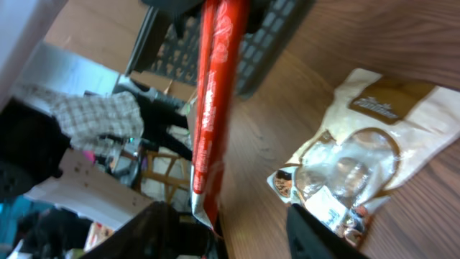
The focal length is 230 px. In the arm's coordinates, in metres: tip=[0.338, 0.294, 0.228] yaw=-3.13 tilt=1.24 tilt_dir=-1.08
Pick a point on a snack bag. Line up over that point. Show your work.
Snack bag: at (390, 124)
Going straight down, the gripper lands at: (434, 251)
Gap right in the image ≈ 0.016 m (measured in the arm's xy plane; from this camera angle, the point appears left of the landing spot)
Gap up in the image ≈ 0.121 m
Image right, in the arm's axes = (cos(yaw), sin(yaw)) = (cos(-3.13), sin(-3.13)) = (-1.000, -0.012)
Image up, in the arm's axes = (-sin(yaw), cos(yaw)) = (0.012, -1.000)
Move = gap right × image right + gap up × image up = 0.016 × (-1.000, -0.012) + 0.121 × (0.012, -1.000) = (-0.015, -0.121) m
Goal = tip + move = (0.338, 0.294) + (-0.015, -0.121) = (0.323, 0.173) m
Distance to move = √((-0.015)² + (-0.121)²) = 0.122 m
Lined up before the move (within 0.02 m)? 0.122 ≥ 0.02, so no
